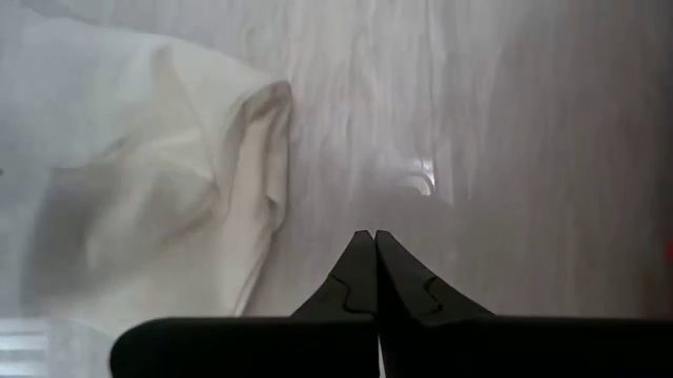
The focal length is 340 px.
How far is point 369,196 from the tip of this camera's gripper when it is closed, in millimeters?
53

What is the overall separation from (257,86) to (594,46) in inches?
6.21

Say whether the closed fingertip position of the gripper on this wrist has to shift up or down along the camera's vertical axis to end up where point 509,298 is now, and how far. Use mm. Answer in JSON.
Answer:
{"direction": "down", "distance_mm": 31}

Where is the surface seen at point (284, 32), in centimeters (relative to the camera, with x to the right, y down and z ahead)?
(-2.7, -8.1, 17.1)

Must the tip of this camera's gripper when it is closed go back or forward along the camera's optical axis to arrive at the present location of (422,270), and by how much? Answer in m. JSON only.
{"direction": "back", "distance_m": 0.032}

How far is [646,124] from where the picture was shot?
0.498 feet

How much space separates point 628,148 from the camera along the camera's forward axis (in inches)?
5.99

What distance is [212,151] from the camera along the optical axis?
15.2 centimetres

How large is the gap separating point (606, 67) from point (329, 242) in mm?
151

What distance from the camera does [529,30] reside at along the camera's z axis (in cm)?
15.9

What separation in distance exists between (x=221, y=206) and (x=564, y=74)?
17.0 centimetres

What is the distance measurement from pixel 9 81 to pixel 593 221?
0.949 feet

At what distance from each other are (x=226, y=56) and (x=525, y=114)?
5.68 inches

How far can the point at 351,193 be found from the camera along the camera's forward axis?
0.527 ft

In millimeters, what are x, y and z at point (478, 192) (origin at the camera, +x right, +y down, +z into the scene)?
(65, 1, 156)

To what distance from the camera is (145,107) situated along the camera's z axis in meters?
0.16

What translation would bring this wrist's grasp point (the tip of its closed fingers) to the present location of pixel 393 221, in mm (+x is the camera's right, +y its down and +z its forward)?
(16, -5, 49)

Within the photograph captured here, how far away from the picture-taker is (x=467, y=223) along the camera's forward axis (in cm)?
15.5

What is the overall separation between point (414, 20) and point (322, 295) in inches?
5.80

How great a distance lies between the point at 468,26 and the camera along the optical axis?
0.527 ft

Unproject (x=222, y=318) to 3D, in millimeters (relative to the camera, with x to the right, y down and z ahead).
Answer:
(-12, 14, 36)

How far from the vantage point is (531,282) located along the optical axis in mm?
153
